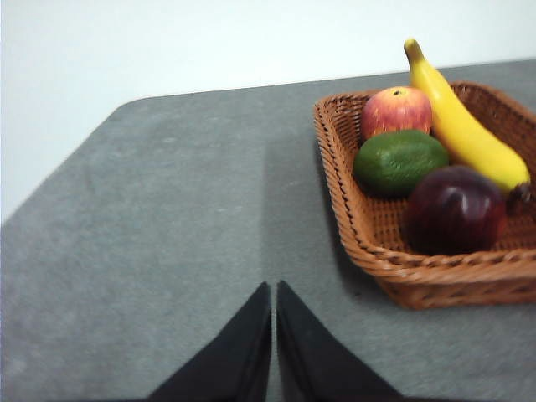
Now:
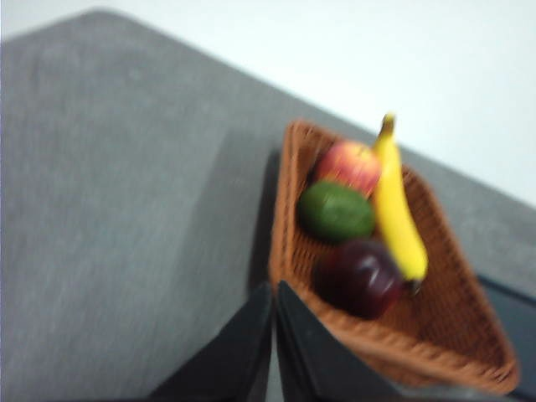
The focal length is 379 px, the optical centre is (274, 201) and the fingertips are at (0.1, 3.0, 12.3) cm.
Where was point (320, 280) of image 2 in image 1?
[410, 235]
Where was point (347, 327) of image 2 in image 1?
[455, 263]
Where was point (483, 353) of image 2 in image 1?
out of view
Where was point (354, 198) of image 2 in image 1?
[411, 138]
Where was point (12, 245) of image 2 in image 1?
[114, 326]
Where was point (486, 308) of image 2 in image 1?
out of view
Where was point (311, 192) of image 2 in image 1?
[362, 154]
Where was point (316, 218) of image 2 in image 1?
[379, 175]
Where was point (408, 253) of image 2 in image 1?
[497, 163]
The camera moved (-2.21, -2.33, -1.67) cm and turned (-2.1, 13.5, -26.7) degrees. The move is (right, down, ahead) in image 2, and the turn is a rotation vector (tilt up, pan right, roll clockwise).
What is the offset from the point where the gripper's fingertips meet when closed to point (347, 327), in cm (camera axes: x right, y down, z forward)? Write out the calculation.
Same point in image 1: (455, 263)
Lens distortion: small
Corrected for the turn = (455, 263) rotated by (2.1, -13.5, 26.7) degrees = (317, 295)
Disparity in y = 295 − 327 = -32 px
Pixels from centre = 295 − 201 = 94 px
Depth = (focal length × move down − pixels from centre × move ahead) ÷ disparity = (379 × (-2.33) − 94 × (-1.67)) ÷ (-32) = (-883.07 − (-156.98)) ÷ (-32) = -726.09 ÷ (-32) = 22.7 cm
Right of the camera = (x − centre x) × depth ÷ focal length = (347 − 274) × 22.7 ÷ 379 = 4.4 cm
Down from the camera = (y − centre y) × depth ÷ focal length = (327 − 201) × 22.7 ÷ 379 = 7.5 cm
Offset = (right, down, depth) − fingertips = (4.4, 7.5, 22.7) − (0.1, 3.0, 12.3) = (4.3, 4.5, 10.4) cm
Between the fingers? no
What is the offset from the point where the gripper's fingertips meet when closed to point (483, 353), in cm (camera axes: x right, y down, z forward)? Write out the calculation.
Same point in image 1: out of view, so can't triangulate
Depth ≈ 28.6 cm
Right of the camera = (x − centre x) × depth ÷ focal length = (483 − 274) × 28.6 ÷ 379 = 15.8 cm
Down from the camera = (y − centre y) × depth ÷ focal length = (353 − 201) × 28.6 ÷ 379 = 11.5 cm
Offset = (right, down, depth) − fingertips = (15.8, 11.5, 28.6) − (0.1, 3.0, 12.3) = (15.7, 8.5, 16.3) cm
Between the fingers? no
